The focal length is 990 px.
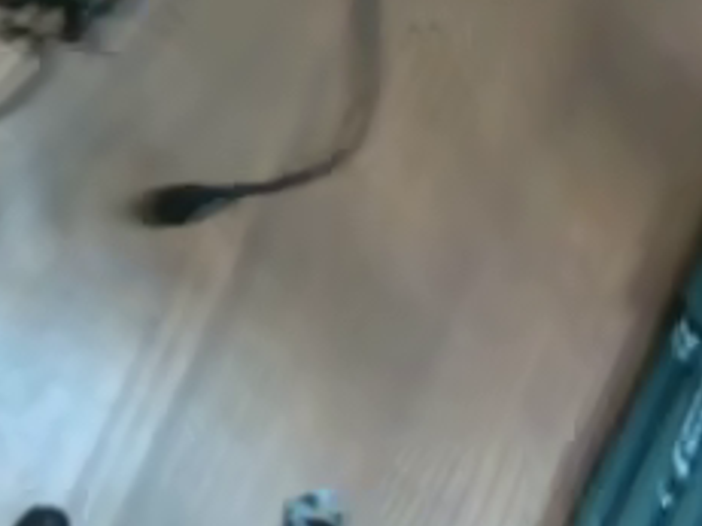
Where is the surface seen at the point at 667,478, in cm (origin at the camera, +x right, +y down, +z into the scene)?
(13.6, 9.5, 46.9)

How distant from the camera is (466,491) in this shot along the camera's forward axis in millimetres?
464

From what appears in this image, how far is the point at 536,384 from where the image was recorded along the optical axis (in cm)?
48.7

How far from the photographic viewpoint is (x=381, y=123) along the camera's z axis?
50.5 cm

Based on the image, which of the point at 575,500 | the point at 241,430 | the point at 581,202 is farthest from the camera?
the point at 581,202

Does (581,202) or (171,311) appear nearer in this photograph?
(171,311)

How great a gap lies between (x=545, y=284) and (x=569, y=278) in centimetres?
1.3

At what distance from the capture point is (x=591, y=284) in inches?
20.04

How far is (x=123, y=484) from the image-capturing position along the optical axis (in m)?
0.42

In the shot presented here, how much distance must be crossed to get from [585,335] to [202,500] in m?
0.20

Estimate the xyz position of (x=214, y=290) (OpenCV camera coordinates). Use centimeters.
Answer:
(-6.5, 1.3, 45.9)

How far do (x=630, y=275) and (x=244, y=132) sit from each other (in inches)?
7.98

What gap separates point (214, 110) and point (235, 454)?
0.17m

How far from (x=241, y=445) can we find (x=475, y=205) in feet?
0.55

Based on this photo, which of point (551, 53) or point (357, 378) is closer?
point (357, 378)

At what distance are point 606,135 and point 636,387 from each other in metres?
0.13

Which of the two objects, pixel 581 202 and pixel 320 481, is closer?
pixel 320 481

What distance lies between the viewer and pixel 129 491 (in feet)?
1.39

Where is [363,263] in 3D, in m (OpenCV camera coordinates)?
(0.004, 0.000, 0.482)

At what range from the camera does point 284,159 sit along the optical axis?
19.13 inches

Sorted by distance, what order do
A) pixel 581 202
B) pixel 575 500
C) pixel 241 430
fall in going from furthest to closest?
pixel 581 202 → pixel 575 500 → pixel 241 430

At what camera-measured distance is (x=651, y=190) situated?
1.746 ft

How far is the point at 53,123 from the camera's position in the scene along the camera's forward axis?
46.1 centimetres
